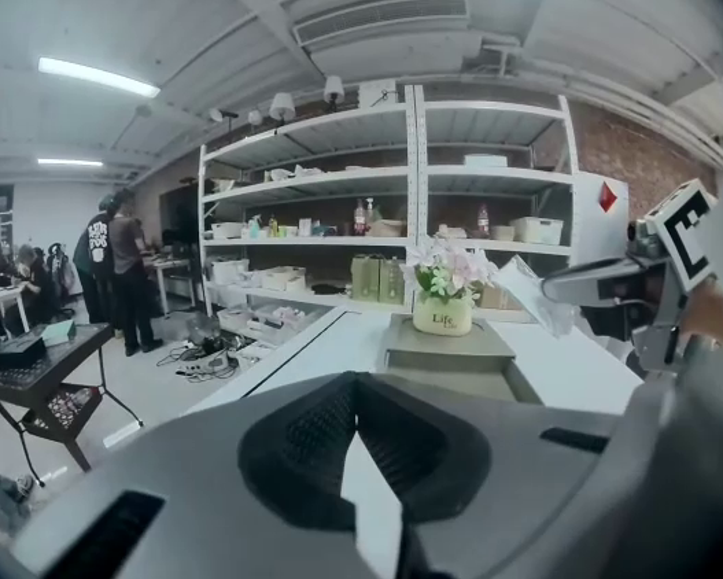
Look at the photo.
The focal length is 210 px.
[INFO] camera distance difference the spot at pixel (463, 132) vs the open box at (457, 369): 89.1 centimeters.
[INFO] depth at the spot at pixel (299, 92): 154.6 centimeters.
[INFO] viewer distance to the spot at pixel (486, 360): 33.4 centimeters.
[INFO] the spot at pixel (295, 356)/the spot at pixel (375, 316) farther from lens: The spot at pixel (375, 316).
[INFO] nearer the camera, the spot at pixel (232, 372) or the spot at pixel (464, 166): The spot at pixel (464, 166).
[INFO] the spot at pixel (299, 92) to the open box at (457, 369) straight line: 259.1 centimeters.
